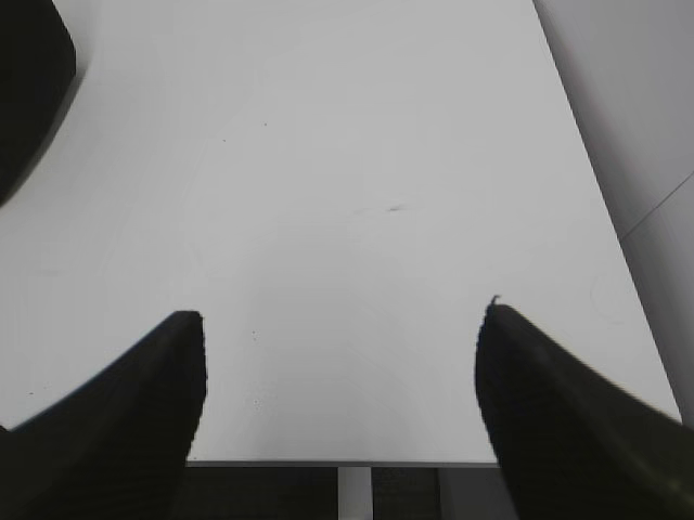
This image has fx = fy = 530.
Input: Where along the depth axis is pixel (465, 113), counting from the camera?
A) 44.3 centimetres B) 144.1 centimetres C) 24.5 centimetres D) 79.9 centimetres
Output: A)
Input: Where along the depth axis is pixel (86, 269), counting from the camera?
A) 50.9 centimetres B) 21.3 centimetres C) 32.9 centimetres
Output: C)
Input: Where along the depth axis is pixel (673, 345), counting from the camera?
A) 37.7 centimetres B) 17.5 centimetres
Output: A)
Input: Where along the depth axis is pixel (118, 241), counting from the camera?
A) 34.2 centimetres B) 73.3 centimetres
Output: A)
